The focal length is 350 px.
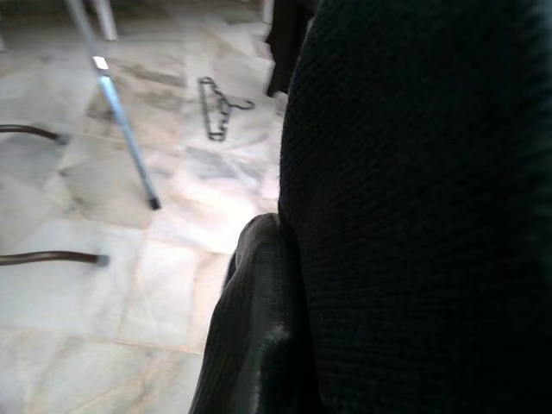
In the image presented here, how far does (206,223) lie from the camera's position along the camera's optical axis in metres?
0.919

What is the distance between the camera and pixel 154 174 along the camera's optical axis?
3.253ft

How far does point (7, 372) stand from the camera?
2.221 ft

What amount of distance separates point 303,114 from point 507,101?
3.4cm

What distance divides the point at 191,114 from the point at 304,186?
3.918 feet

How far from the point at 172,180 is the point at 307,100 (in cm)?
97.6

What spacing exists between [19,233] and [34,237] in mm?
37

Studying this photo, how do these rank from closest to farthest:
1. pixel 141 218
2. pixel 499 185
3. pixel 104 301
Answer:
1. pixel 499 185
2. pixel 104 301
3. pixel 141 218

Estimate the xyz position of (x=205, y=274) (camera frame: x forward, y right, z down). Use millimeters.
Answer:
(840, -183, 150)

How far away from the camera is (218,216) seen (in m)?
0.939

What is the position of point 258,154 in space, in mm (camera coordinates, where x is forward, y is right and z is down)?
(1098, -74, -180)

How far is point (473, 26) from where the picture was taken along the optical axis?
6.0 cm

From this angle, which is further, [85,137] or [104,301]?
[85,137]

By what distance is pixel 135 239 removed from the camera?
0.865 m

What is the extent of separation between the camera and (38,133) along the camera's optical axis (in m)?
0.940

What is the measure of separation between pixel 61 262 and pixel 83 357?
23.2 cm

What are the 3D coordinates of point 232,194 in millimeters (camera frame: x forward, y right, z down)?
(987, -139, -50)

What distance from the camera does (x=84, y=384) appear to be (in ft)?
2.240

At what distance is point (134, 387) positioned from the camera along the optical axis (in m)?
0.691

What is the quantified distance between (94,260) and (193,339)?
289 mm

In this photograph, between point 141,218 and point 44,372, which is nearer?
point 44,372

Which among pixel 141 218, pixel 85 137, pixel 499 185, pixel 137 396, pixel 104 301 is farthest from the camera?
pixel 85 137

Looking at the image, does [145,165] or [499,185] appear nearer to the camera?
[499,185]
